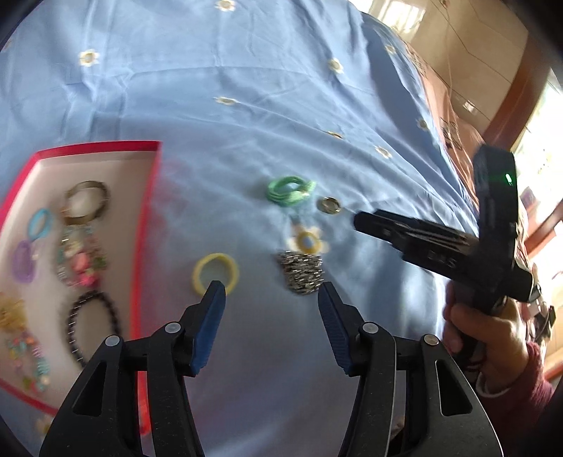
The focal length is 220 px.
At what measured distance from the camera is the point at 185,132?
26.4 cm

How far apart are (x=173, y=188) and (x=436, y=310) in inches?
12.84

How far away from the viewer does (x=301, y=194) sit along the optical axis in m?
0.230

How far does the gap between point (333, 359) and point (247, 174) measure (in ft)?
0.701

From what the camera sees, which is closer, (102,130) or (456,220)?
(102,130)

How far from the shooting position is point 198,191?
0.220 m

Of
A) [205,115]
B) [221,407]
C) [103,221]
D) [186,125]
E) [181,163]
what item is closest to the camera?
[221,407]

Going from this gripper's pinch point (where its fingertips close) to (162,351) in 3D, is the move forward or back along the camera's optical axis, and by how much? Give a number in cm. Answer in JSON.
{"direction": "back", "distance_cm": 6.9}

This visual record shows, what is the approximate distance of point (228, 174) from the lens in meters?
0.246

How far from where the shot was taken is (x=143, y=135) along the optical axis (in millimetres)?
250

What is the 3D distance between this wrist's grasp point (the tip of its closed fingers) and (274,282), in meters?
0.048

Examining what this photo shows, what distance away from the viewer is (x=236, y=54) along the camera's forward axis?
0.355 metres

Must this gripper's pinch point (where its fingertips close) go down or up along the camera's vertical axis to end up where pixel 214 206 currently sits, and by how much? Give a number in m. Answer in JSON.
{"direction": "up", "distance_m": 0.060}

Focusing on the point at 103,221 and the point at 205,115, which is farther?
the point at 205,115

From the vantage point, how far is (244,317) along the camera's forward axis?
153 mm

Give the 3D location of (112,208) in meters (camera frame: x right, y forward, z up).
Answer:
(-0.160, 0.176, 0.024)

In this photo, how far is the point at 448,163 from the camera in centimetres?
48.1

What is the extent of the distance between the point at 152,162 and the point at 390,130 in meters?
0.596

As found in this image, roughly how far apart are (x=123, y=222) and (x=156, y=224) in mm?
35

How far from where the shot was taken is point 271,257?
0.194 meters

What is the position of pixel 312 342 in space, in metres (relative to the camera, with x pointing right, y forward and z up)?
(0.031, 0.148, -0.085)

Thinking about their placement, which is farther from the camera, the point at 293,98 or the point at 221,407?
the point at 293,98

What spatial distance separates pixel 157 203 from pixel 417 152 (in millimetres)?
641

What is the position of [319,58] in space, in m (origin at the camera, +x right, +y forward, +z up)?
(0.123, 0.417, 0.445)

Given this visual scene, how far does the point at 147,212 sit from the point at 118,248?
48mm

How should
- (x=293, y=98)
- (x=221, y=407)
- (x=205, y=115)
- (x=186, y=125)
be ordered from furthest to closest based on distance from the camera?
(x=293, y=98), (x=205, y=115), (x=186, y=125), (x=221, y=407)

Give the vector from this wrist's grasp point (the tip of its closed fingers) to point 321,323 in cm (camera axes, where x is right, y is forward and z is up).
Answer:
(4.0, 2.9, -3.9)
